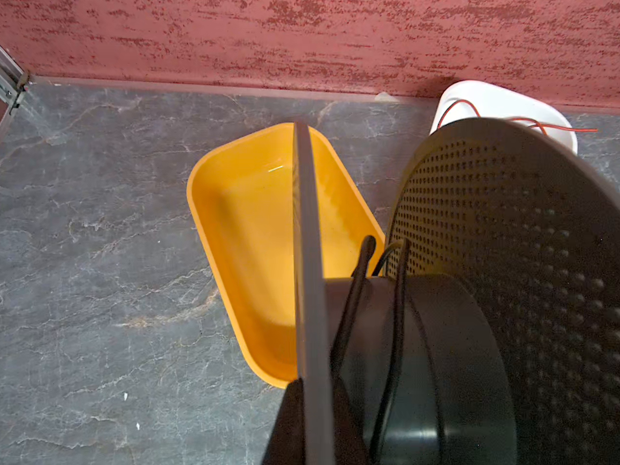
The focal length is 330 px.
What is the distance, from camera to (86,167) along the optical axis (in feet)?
1.390

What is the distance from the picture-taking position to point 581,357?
79 mm

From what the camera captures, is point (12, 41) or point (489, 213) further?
point (12, 41)

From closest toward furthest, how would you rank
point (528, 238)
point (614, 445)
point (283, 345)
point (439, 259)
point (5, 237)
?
point (614, 445)
point (528, 238)
point (439, 259)
point (283, 345)
point (5, 237)

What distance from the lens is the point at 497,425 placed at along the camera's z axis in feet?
0.329

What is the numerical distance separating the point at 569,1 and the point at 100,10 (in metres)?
0.559

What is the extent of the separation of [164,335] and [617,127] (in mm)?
661

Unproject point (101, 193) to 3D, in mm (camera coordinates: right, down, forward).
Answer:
(-259, -46, 412)

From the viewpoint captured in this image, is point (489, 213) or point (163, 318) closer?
point (489, 213)

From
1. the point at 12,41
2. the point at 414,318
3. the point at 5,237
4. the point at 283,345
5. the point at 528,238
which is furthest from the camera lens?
the point at 12,41

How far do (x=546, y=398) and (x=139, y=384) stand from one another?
1.167ft

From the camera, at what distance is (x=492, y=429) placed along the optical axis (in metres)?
0.100

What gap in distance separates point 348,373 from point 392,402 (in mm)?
14

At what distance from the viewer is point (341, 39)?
41.8cm

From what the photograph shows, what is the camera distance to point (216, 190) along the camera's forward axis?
0.392 metres

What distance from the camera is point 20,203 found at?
1.325 feet

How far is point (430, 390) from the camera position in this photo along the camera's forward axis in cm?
10.2

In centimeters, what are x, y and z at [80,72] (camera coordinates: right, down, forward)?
(-34.7, -22.8, 49.1)

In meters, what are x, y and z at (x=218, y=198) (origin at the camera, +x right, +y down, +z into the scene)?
(-0.109, -0.039, 0.398)

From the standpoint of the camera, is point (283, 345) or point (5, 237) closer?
point (283, 345)

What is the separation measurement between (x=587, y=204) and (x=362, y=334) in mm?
69

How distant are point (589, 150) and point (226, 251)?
1.678ft

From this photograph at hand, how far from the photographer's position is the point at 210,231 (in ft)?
1.152
